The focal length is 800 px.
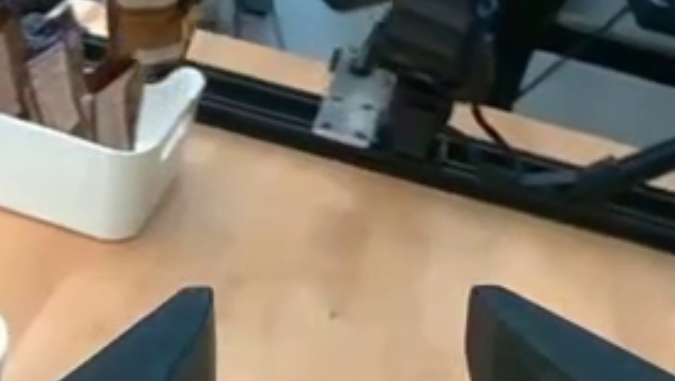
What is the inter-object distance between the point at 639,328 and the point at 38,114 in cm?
45.6

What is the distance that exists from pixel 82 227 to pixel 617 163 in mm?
427

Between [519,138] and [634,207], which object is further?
[519,138]

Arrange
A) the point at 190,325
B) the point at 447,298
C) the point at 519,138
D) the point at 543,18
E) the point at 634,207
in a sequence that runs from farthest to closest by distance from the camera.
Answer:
the point at 543,18
the point at 519,138
the point at 634,207
the point at 447,298
the point at 190,325

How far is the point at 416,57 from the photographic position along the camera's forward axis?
2.091 feet

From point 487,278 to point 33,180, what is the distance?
0.339 meters

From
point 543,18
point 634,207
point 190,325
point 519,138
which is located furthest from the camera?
point 543,18

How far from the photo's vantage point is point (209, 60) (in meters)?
0.787

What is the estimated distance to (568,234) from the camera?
68.5 cm

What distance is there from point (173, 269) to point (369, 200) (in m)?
0.189

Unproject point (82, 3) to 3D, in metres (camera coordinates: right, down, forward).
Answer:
(-0.281, -0.204, 0.849)

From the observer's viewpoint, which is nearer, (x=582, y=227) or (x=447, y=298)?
(x=447, y=298)

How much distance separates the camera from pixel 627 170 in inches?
26.17

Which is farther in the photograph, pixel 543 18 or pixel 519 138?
pixel 543 18

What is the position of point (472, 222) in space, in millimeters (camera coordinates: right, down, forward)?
(109, 26, 670)

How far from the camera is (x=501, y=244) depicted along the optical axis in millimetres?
653

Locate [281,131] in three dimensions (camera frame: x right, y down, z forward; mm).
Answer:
(-51, -52, 696)

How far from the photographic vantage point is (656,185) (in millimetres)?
781

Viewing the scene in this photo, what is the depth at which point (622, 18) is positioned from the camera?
94.9 centimetres

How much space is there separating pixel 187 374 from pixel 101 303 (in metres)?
0.436

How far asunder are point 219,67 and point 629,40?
0.473 metres

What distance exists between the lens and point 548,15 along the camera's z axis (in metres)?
0.947

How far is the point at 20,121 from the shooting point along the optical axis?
0.497 metres
